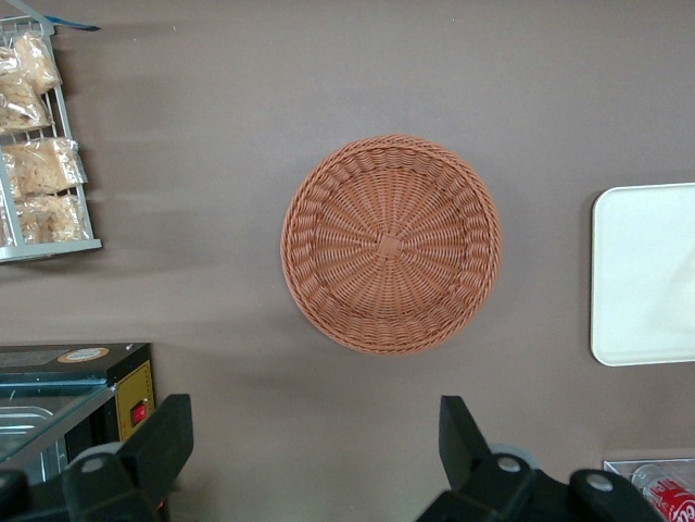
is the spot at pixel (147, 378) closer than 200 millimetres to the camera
No.
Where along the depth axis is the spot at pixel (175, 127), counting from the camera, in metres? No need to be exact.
Around 0.60 metres.
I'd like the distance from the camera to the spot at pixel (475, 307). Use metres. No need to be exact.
Maybe 0.57 metres.
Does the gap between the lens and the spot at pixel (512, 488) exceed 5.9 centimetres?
Yes.
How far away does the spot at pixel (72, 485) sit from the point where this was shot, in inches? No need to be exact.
The depth is 4 inches.
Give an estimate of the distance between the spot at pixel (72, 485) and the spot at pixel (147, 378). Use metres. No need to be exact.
It comes to 0.59 metres.
